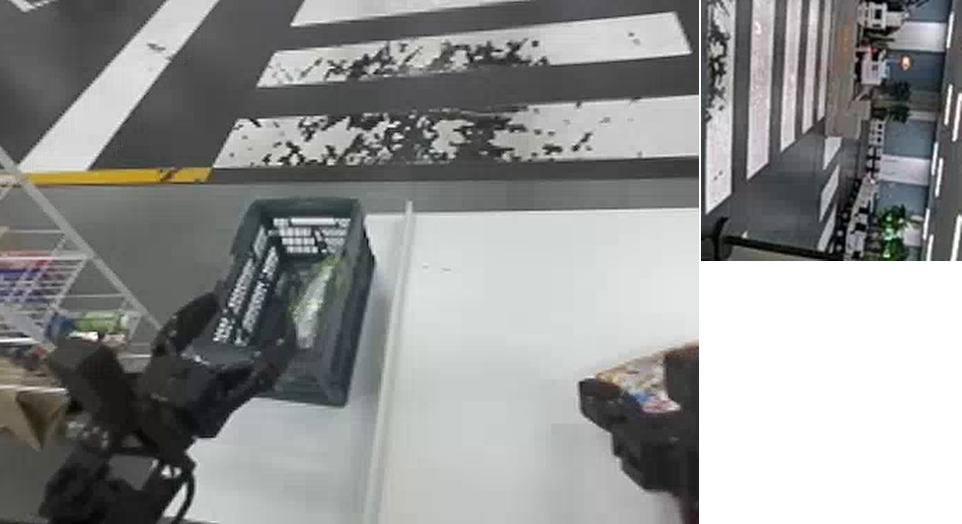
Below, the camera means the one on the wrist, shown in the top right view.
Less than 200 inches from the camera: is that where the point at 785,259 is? Yes
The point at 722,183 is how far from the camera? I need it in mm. 2867
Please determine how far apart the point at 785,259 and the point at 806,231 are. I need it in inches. 111.0
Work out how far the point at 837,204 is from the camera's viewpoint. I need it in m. 9.119
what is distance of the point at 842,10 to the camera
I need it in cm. 684.3
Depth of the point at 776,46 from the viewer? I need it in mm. 3739
